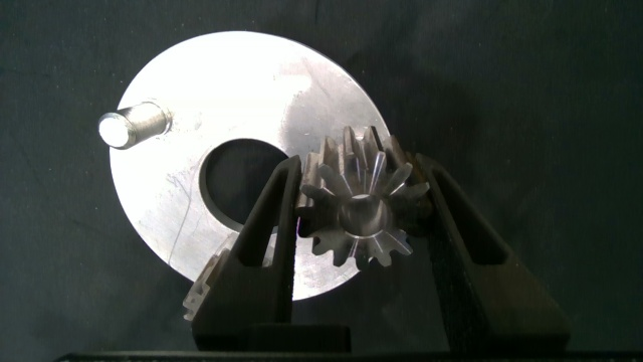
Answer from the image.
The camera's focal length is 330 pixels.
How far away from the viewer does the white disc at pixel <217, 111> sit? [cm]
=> 14.3
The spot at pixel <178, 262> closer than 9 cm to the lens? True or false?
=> False.
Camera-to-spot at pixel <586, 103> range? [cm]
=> 13.4
